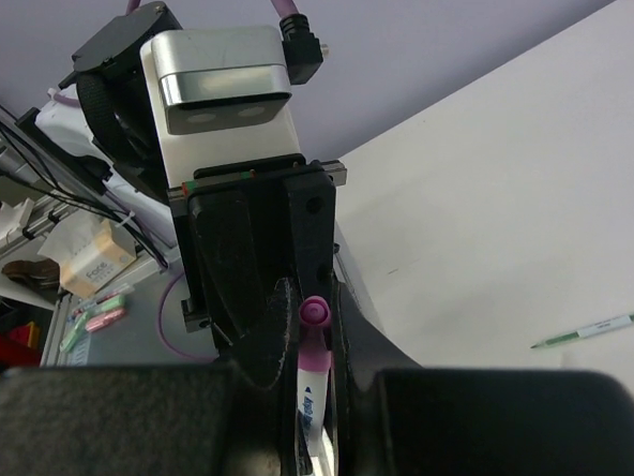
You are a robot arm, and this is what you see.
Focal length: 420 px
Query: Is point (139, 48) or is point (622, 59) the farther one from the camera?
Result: point (622, 59)
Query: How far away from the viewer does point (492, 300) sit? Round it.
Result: 48 cm
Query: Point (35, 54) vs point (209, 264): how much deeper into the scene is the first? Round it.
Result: 40 cm
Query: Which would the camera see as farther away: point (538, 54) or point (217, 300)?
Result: point (538, 54)
